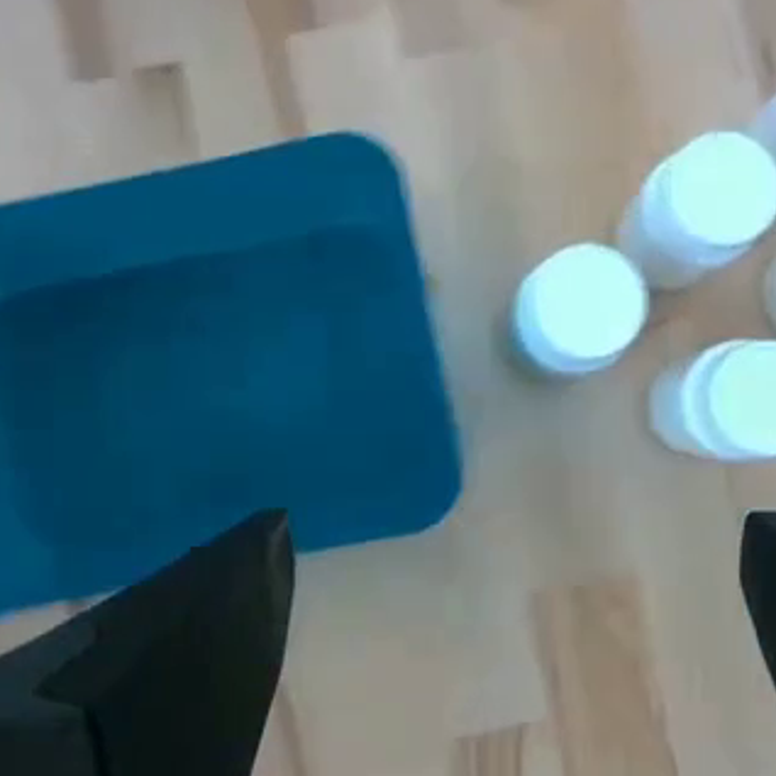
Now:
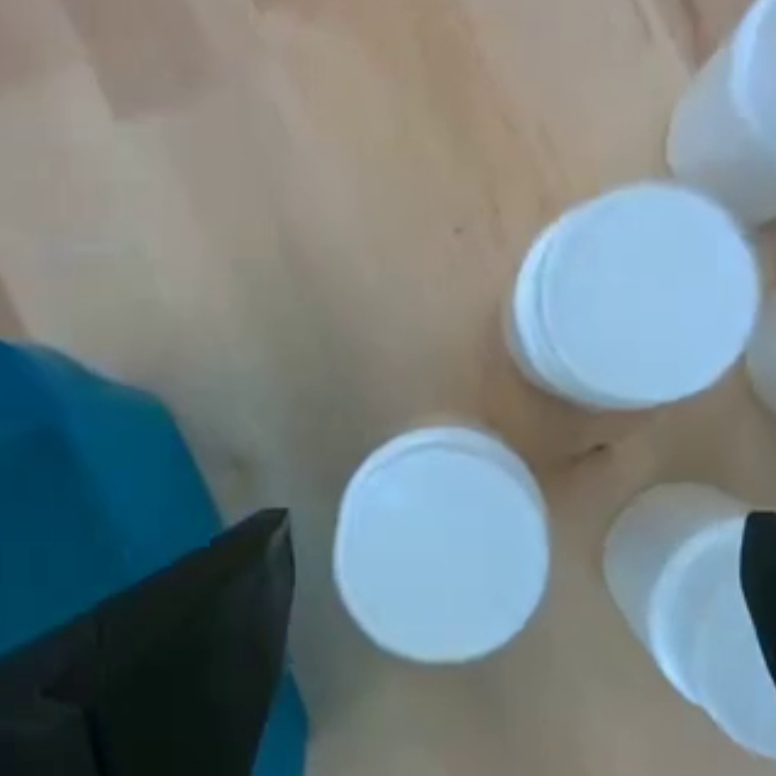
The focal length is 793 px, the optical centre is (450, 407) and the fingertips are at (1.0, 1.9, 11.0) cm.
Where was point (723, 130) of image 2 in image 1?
out of view
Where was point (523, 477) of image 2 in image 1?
[636, 273]
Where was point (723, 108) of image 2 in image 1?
out of view
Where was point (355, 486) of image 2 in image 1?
[534, 273]
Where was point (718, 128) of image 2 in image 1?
[775, 130]
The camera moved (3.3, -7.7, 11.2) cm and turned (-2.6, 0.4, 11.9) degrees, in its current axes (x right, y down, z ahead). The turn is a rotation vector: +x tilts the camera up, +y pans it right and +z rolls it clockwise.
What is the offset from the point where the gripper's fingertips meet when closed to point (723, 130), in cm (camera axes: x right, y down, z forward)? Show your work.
Same point in image 1: out of view, so can't triangulate
Estimated depth ≈ 16.6 cm
Right of the camera = (x - centre x) * depth / focal length = (723 - 450) * 16.6 / 793 = 5.7 cm
Down from the camera = (y - centre y) * depth / focal length = (130 - 407) * 16.6 / 793 = -5.8 cm
From the fingertips = (right, down, depth) - fingertips = (5.7, -5.8, 16.6) - (1.0, 1.9, 11.0) = (4.7, -7.7, 5.6) cm
If I closed now, would that point be between the fingertips? no
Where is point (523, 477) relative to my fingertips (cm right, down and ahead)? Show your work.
Same point in image 1: (636, 273)
Lens distortion: small
Corrected for the turn = (636, 273) rotated by (2.6, -0.4, -11.9) degrees = (596, 201)
Parallax in y = 201 - 477 = -276 px
Pixels from centre = 201 - 407 = -206 px
Depth = (focal length * move down - pixels from centre * move ahead) / parallax = (793 * (-7.7) - (-206) * 11.2) / (-276) = (-6106.1 - (-2307.2)) / (-276) = -3798.9 / (-276) = 13.8 cm
Right of the camera = (x - centre x) * depth / focal length = (523 - 450) * 13.8 / 793 = 1.3 cm
Down from the camera = (y - centre y) * depth / focal length = (477 - 407) * 13.8 / 793 = 1.2 cm
From the fingertips = (right, down, depth) - fingertips = (1.3, 1.2, 13.8) - (1.0, 1.9, 11.0) = (0.3, -0.7, 2.8) cm
If I closed now, would that point be between the fingertips? no
